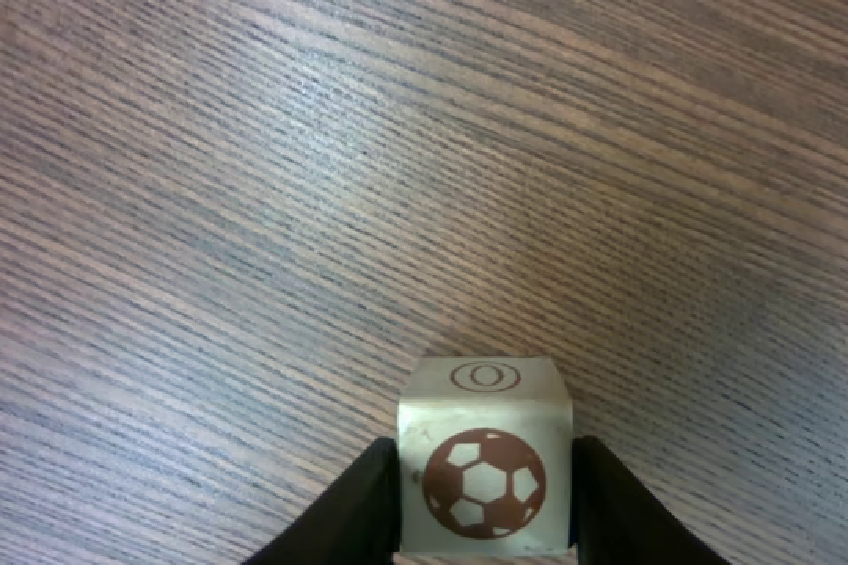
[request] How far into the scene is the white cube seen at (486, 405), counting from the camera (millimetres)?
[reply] 86
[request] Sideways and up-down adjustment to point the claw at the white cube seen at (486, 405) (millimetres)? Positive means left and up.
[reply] +0, +16
